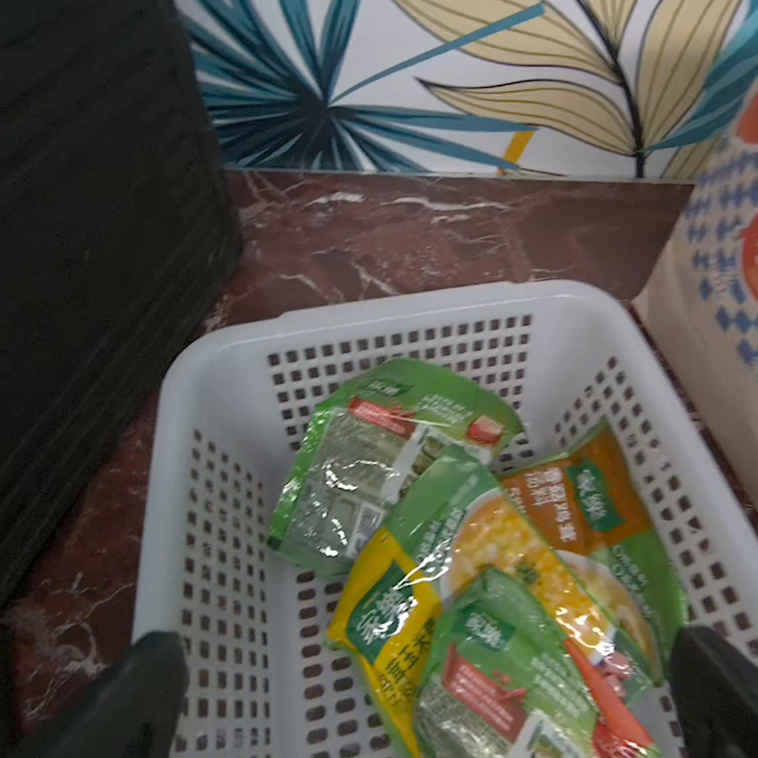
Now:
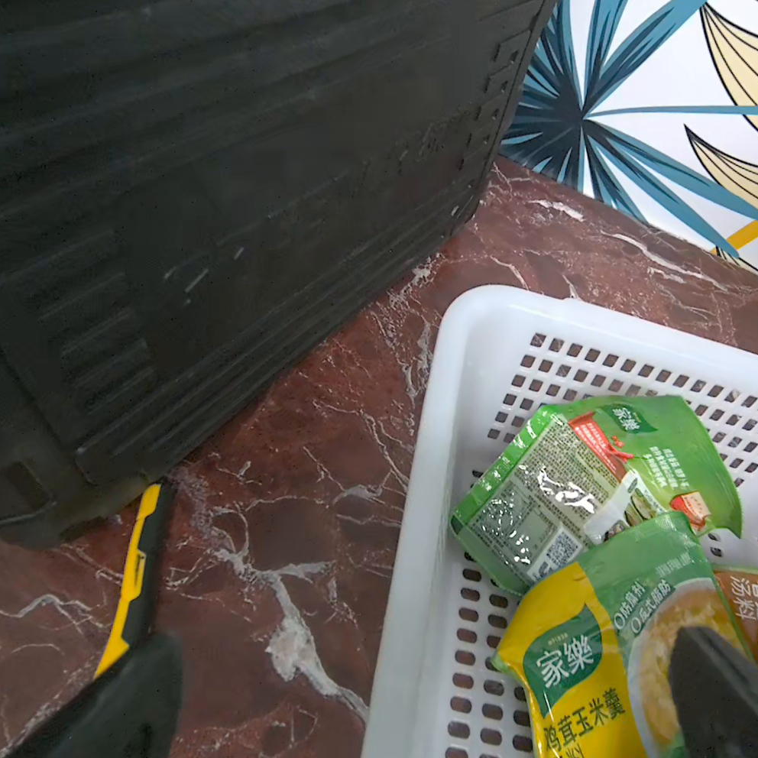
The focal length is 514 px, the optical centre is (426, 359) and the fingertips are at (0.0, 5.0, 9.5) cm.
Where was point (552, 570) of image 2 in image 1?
[365, 542]
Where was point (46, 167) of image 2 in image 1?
out of view
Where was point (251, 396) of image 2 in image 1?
[57, 515]
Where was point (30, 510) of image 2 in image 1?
out of view
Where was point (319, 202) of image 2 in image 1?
out of view
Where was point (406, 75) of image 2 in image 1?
[30, 198]
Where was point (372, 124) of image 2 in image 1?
[12, 253]
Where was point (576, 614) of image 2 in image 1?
[385, 572]
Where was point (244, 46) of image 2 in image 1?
out of view
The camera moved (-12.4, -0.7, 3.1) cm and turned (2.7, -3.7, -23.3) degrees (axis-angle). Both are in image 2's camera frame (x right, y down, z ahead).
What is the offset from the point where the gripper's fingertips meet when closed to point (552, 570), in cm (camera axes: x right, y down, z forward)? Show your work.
Match in image 1: (365, 542)
Lens distortion: small
With the camera's turn undone = (365, 542) rotated by (-2.7, 3.7, 23.3) degrees = (324, 534)
Disparity in x = 324 - 552 = -228 px
Pixels from centre = 324 - 426 = -102 px
Depth = (focal length * move right - pixels from centre * move ahead) / disparity = (514 * (-12.4) - (-102) * 3.1) / (-228) = (-6373.6 - (-316.2)) / (-228) = -6057.4 / (-228) = 26.6 cm
Right of the camera ≈ 6.5 cm
Down from the camera ≈ 10.2 cm
Offset = (right, down, depth) - fingertips = (6.5, 10.2, 26.6) - (0.0, 5.0, 9.5) = (6.5, 5.2, 17.1) cm
Between the fingers? no
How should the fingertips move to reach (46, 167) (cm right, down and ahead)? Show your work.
Match in image 1: out of view, so can't triangulate
Estimated depth ≈ 12.5 cm
Right of the camera ≈ -9.3 cm
Down from the camera ≈ -4.4 cm
Offset = (right, down, depth) - fingertips = (-9.3, -4.4, 12.5) - (0.0, 5.0, 9.5) = (-9.3, -9.4, 3.0) cm
Between the fingers? no
